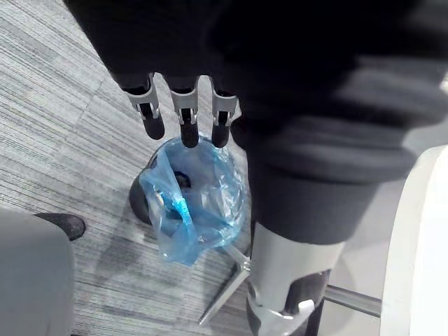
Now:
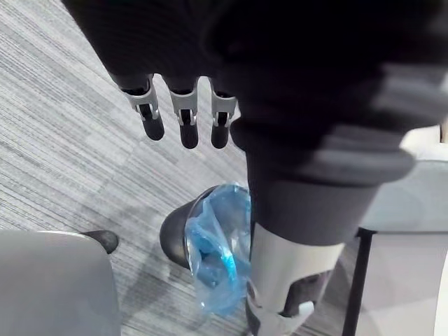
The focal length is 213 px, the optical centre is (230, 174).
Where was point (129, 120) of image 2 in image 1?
[77, 70]
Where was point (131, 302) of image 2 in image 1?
[107, 265]
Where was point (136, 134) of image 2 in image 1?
[87, 86]
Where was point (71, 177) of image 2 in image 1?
[16, 140]
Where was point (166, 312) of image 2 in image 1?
[144, 272]
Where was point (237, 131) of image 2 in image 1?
on the gripper
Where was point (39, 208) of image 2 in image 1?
out of view
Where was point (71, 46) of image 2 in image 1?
out of view
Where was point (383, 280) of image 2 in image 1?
hidden
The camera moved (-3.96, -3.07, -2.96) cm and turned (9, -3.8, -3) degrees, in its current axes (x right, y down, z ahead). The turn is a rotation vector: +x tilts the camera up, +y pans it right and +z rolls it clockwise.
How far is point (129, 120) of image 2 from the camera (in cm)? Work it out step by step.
In image 1: (77, 70)
Lens distortion: small
Without the rotation = (77, 70) rotated by (-9, 3.8, 3) degrees = (110, 106)
Parallax in x = 110 - 129 = -19 px
Pixels from centre = 110 - 230 = -120 px
Depth = (focal length * move right - pixels from centre * move ahead) / parallax = (213 * (-3.96) - (-120) * (-2.96)) / (-19) = (-843.48 - 355.2) / (-19) = -1198.68 / (-19) = 63.1 cm
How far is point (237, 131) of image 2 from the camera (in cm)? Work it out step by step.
In image 1: it moves with the camera, so can't triangulate
Depth by eye ≈ 6.5 cm
